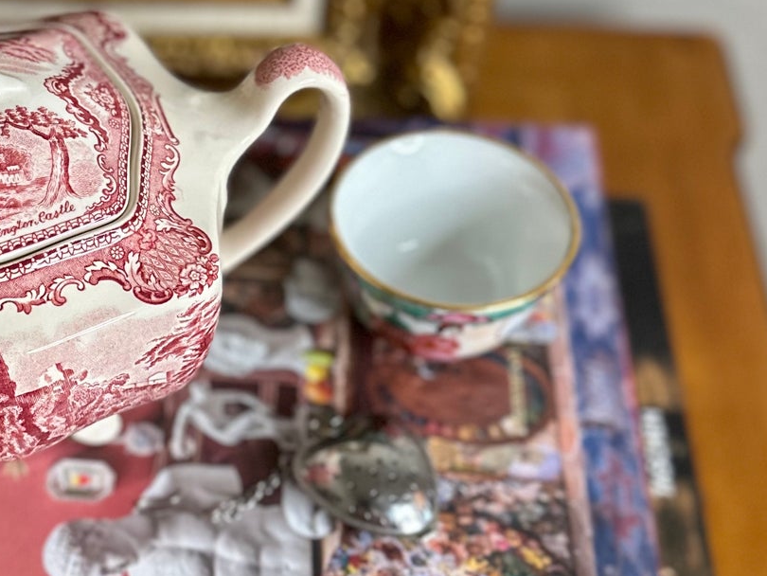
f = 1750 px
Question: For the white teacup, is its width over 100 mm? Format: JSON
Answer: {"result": false}

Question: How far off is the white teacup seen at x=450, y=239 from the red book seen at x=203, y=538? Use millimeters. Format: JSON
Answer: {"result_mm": 144}

